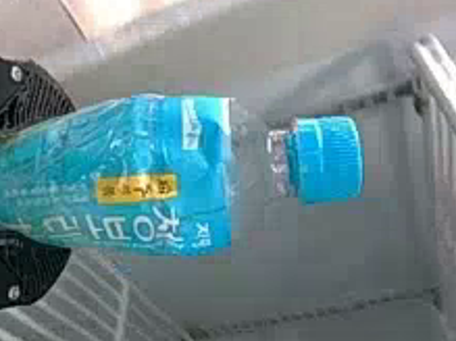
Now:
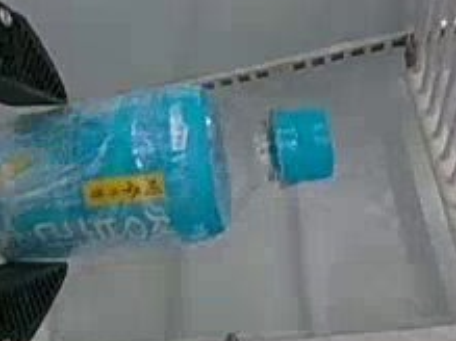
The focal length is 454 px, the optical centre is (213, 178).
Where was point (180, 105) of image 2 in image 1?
out of view
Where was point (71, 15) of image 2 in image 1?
[213, 287]
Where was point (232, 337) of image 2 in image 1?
out of view
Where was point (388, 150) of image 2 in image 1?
out of view
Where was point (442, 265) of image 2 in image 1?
out of view
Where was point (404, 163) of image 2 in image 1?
out of view
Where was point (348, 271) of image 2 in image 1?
out of view
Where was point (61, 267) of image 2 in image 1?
on the gripper
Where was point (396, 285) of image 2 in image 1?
out of view
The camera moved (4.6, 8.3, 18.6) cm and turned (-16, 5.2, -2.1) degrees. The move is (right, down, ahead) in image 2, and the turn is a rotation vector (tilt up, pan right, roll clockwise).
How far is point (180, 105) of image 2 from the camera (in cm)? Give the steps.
In image 1: out of view, so can't triangulate
Depth by eye ≈ 15.6 cm
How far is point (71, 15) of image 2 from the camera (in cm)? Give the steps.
In image 1: (213, 287)
Lens distortion: small
With the camera's turn undone = (213, 287) rotated by (16, -5.2, 2.1) degrees = (170, 157)
Parallax in y = 157 − 15 = 142 px
Pixels from centre = 157 − 178 = -21 px
Depth = (focal length × move down − pixels from centre × move ahead) ÷ parallax = (454 × 8.3 − (-21) × 18.6) ÷ 142 = (3768.2 − (-390.6)) ÷ 142 = 4158.8 ÷ 142 = 29.3 cm
